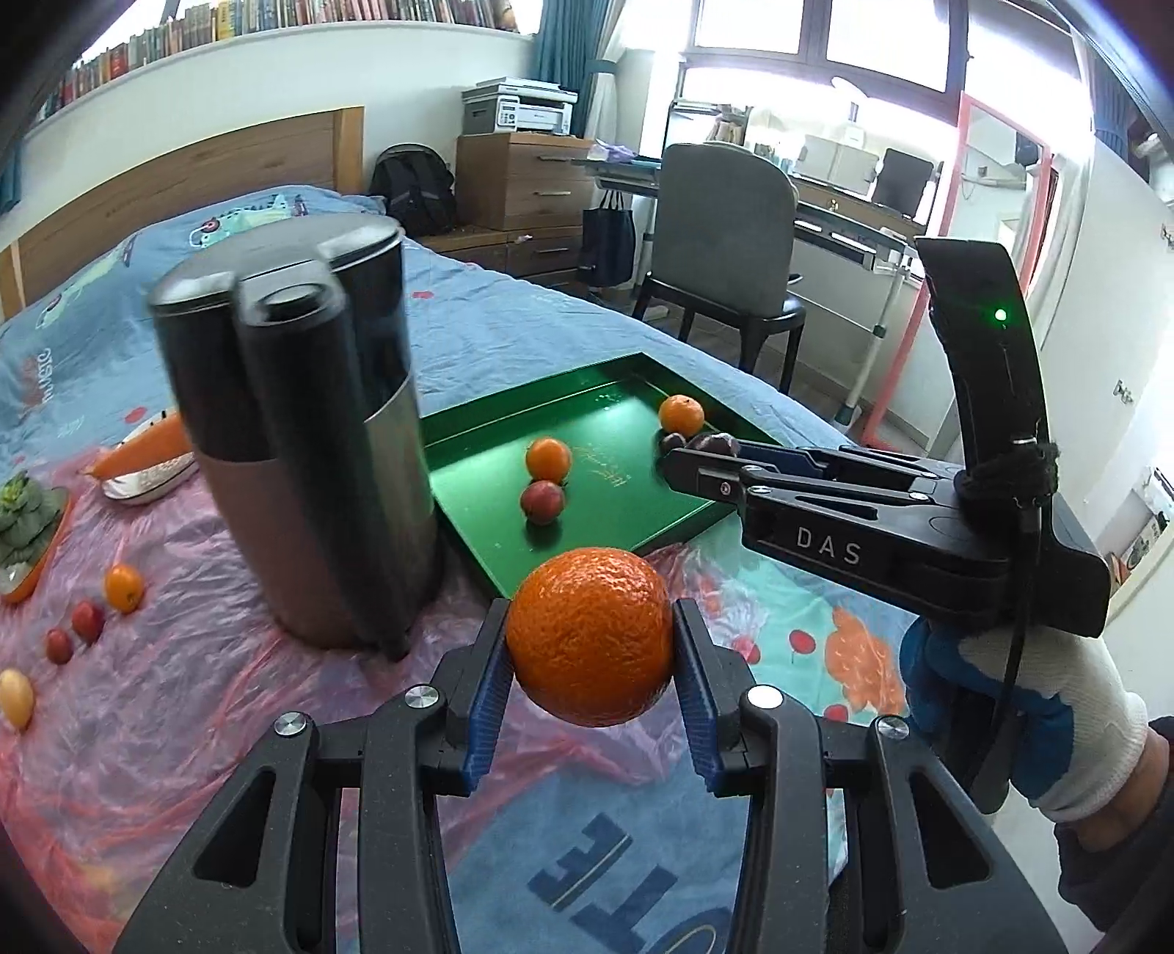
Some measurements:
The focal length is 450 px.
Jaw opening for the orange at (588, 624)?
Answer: 39mm.
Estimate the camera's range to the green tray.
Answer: 470mm.
